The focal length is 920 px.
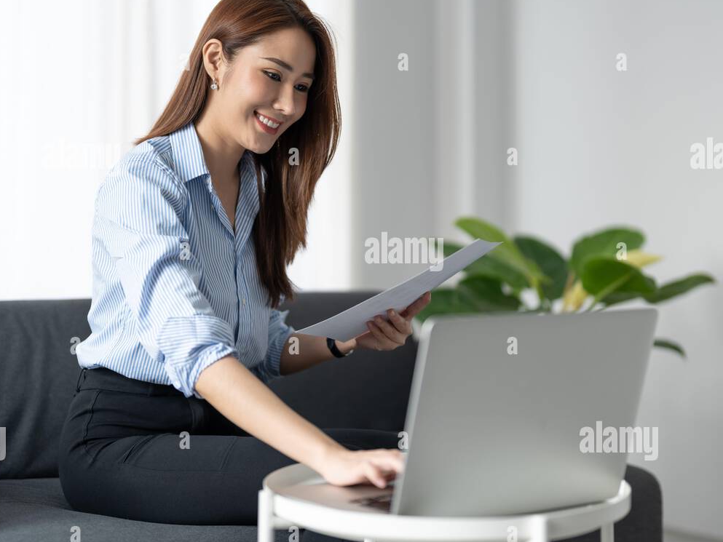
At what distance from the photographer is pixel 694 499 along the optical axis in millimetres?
3040

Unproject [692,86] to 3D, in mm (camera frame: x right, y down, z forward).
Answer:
(1124, -628, 3071)

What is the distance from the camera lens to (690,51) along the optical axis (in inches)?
122

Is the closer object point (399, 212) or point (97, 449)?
point (97, 449)

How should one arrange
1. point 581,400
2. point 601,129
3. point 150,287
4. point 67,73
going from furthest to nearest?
point 601,129, point 67,73, point 150,287, point 581,400

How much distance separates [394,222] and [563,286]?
1.00 meters

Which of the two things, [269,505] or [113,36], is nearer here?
[269,505]

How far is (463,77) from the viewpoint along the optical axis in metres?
3.84

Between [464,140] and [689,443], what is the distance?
1.53 m

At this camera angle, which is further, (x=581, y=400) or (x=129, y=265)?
(x=129, y=265)

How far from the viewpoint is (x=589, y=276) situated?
2609mm

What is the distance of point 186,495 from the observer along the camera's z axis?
1373 millimetres

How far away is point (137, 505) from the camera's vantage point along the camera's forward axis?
1415mm

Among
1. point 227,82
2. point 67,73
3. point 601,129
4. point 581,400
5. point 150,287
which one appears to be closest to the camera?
point 581,400

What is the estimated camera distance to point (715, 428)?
2.97 meters

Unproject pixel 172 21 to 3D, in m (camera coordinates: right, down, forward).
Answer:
(-0.62, -0.82, 3.07)

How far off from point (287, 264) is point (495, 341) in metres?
0.93

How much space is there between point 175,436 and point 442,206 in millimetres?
2587

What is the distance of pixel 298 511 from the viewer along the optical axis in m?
1.00

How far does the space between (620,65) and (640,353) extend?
251 cm

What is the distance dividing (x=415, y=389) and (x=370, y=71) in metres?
2.93

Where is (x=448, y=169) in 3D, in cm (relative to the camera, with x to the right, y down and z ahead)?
(37, -43, 388)

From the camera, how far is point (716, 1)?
300 cm
